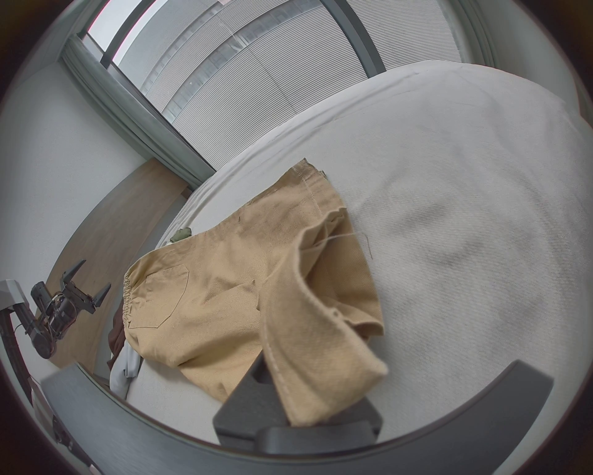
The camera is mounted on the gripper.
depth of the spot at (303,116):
24 inches.
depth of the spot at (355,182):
6 inches.
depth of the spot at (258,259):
5 inches.
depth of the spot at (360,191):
6 inches.
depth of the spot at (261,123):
37 inches.
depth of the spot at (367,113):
10 inches.
